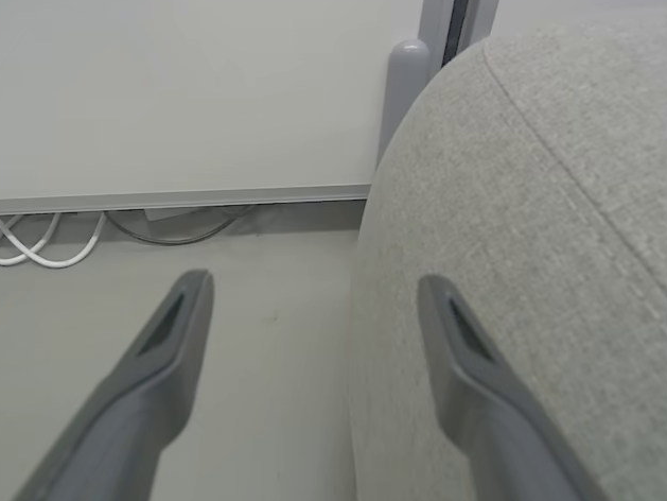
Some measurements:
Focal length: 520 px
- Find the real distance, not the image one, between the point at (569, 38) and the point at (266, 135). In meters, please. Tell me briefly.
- Straight-line distance, the point at (569, 38) to the point at (266, 135): 0.367m.
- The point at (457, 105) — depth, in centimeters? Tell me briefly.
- The estimated depth of the point at (457, 105) from the camera is 21.1cm.
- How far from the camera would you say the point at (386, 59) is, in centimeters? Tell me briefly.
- The point at (386, 59) lies at roughly 50.0cm from the camera.
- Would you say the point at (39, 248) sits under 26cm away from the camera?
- no
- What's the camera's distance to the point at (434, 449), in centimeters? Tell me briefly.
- The point at (434, 449) has a depth from the camera of 15.8cm.
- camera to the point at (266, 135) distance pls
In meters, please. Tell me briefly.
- The point at (266, 135) is at a depth of 0.532m.
